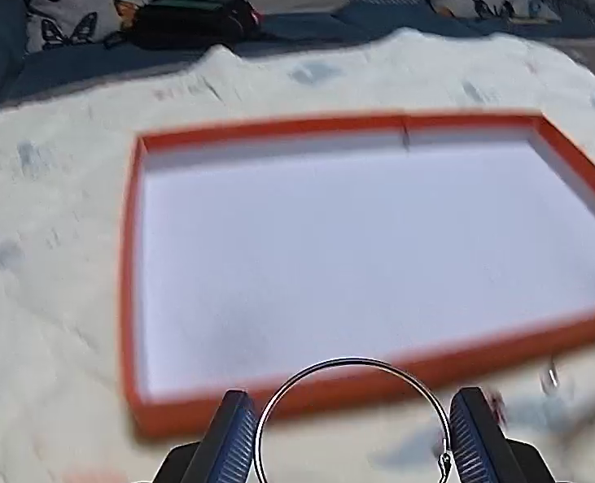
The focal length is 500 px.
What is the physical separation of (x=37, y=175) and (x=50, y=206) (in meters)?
0.046

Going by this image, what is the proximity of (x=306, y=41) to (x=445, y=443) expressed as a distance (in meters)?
1.435

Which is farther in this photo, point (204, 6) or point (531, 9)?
point (531, 9)

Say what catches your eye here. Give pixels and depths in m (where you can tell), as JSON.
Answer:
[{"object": "silver hoop earring", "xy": [353, 448]}, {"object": "orange tray", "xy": [387, 388], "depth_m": 0.200}]

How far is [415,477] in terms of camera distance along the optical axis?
0.580 ft

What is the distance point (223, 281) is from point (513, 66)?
41.3 cm

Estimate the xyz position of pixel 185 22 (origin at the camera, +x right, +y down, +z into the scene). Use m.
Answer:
(-0.347, -0.653, 1.373)

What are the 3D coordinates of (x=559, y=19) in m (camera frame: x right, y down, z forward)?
(1.108, -0.991, 1.813)

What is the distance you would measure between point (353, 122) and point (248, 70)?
153mm

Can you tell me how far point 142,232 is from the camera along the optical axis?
272mm

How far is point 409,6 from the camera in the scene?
72.43 inches

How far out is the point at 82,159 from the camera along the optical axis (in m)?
0.343

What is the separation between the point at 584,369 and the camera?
0.213m

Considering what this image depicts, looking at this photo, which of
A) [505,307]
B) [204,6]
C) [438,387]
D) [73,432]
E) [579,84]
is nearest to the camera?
[73,432]

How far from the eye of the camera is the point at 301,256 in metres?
0.267

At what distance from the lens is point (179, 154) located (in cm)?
31.6

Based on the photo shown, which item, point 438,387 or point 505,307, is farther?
point 505,307

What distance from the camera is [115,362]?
21.7cm
